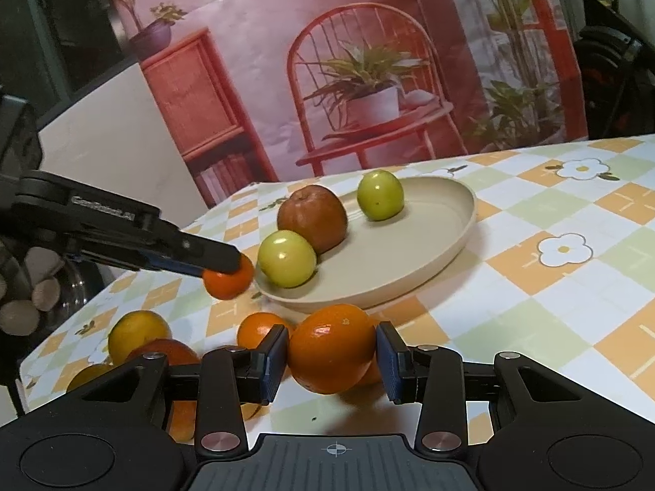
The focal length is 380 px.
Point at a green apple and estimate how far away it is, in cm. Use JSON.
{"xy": [286, 256], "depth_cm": 29.4}
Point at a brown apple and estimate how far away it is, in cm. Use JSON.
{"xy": [314, 213], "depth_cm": 32.7}
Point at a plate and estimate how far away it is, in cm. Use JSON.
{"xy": [381, 260], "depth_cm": 29.9}
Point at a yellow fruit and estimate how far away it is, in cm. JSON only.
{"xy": [141, 326], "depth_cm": 25.6}
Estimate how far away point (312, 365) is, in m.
0.128
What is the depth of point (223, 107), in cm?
89.5
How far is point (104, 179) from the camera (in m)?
1.199
